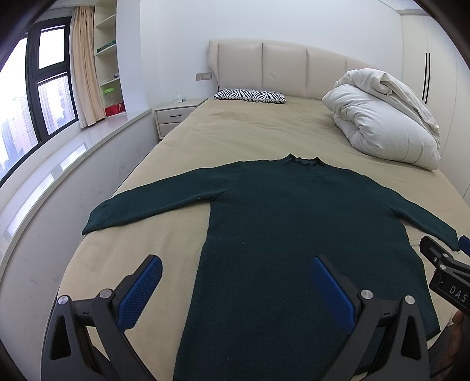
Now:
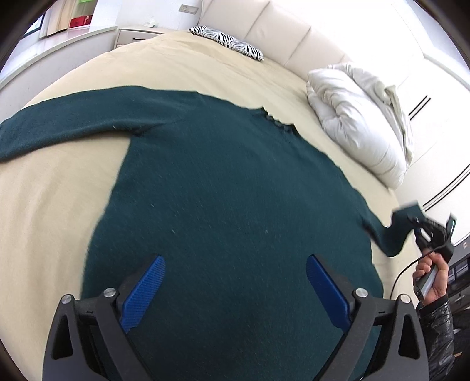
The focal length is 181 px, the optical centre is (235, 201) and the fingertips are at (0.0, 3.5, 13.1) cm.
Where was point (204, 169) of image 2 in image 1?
[255, 211]
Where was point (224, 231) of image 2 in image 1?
[271, 240]
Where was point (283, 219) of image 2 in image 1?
[310, 229]
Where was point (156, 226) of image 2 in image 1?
[234, 243]
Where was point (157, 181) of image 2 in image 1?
[230, 222]
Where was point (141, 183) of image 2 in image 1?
[222, 225]
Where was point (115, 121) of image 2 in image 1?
[198, 195]
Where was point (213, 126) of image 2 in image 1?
[256, 183]
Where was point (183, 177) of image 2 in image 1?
[244, 218]
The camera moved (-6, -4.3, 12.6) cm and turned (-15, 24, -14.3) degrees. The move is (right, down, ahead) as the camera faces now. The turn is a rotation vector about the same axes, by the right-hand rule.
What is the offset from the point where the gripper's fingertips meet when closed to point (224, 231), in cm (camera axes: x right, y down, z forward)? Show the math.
Match in image 1: (271, 240)
Lens distortion: small
With the camera's turn undone = (271, 240) rotated by (15, -24, 14.3) degrees = (190, 190)
Shift in y = 190 - 231 = -41 px
Pixels from centre = 190 - 201 = -11 px
Depth = (focal length * move down - pixels from centre * move ahead) / shift = (181 * (-4.3) - (-11) * 12.6) / (-41) = (-778.3 - (-138.6)) / (-41) = -639.7 / (-41) = 15.6 cm
Right of the camera = (x - centre x) * depth / focal length = (224 - 235) * 15.6 / 181 = -0.9 cm
Down from the camera = (y - centre y) * depth / focal length = (231 - 201) * 15.6 / 181 = 2.6 cm
From the fingertips = (right, down, depth) - fingertips = (-0.9, 2.6, 15.6) - (0.0, 3.5, 13.1) = (-0.9, -0.9, 2.5) cm
If I closed now, would that point be between the fingertips? no
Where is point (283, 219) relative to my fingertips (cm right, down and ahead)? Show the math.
Match in image 1: (310, 229)
Lens distortion: too large to triangulate
Depth: about 20.3 cm
Right of the camera = (x - centre x) * depth / focal length = (283 - 235) * 20.3 / 181 = 5.4 cm
Down from the camera = (y - centre y) * depth / focal length = (219 - 201) * 20.3 / 181 = 2.0 cm
From the fingertips = (right, down, depth) - fingertips = (5.4, 2.0, 20.3) - (0.0, 3.5, 13.1) = (5.4, -1.5, 7.2) cm
If I closed now, would that point be between the fingertips? no
